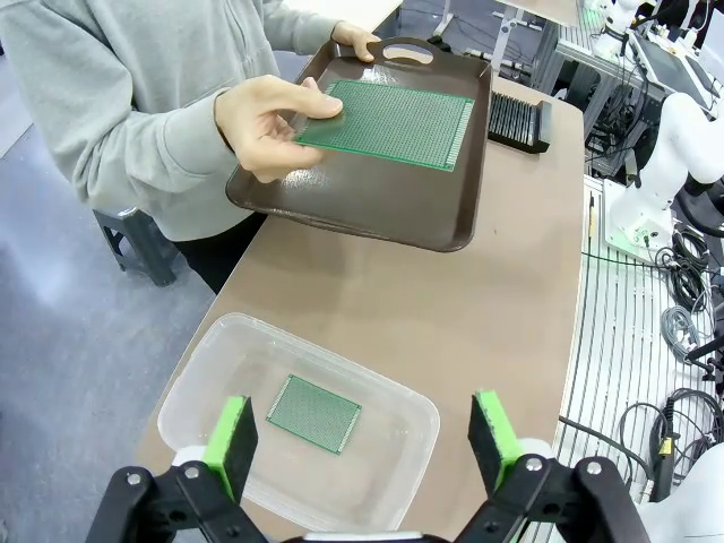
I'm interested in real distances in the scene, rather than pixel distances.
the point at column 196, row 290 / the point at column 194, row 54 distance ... 1302 mm.
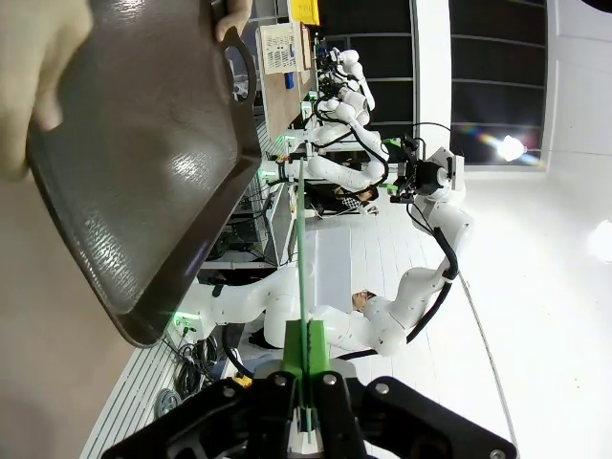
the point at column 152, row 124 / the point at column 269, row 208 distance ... 1741 mm.
